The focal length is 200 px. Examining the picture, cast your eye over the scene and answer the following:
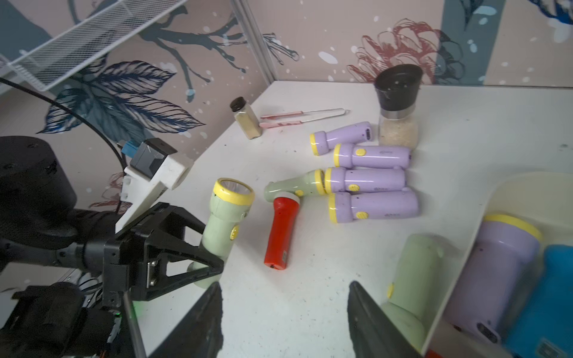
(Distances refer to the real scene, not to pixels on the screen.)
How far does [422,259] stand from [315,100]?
0.46 metres

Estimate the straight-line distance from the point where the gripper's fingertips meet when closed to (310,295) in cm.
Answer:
22.3

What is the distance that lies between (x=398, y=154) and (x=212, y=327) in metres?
0.33

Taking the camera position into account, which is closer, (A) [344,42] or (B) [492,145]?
(B) [492,145]

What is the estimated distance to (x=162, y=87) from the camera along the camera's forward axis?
587mm

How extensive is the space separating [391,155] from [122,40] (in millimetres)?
593

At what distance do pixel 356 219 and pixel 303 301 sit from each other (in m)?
0.14

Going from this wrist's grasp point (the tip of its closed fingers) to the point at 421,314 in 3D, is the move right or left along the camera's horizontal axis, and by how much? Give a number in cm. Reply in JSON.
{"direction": "right", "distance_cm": 14.1}

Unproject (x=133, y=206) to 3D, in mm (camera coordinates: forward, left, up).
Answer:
(202, 152, -27)

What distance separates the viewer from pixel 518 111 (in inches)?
12.77

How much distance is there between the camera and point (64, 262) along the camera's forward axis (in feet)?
0.65

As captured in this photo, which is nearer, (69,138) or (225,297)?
(225,297)

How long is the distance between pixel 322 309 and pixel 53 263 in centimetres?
30.2

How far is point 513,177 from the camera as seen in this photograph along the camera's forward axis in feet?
0.66

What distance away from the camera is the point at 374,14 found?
1.490ft

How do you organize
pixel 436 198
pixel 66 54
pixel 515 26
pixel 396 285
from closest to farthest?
1. pixel 396 285
2. pixel 436 198
3. pixel 515 26
4. pixel 66 54

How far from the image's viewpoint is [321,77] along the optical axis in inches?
26.18

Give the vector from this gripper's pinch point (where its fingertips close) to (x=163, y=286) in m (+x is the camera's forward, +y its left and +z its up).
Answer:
(0.110, 0.125, -0.054)

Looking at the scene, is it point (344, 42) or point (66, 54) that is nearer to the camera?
point (66, 54)

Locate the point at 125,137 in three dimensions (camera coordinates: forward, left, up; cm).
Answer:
(56.3, 44.7, 10.4)

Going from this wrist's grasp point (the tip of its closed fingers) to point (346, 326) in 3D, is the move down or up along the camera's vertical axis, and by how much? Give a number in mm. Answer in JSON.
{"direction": "down", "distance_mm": 123}

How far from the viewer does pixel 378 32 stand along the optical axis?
0.47 meters

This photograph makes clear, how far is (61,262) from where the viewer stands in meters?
0.20

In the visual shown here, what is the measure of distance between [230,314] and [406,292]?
0.25 m

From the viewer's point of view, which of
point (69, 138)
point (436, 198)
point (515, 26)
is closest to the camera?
point (436, 198)

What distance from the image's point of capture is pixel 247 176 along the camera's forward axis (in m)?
0.50

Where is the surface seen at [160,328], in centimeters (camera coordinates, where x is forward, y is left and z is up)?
(35.0, 21.8, -24.6)
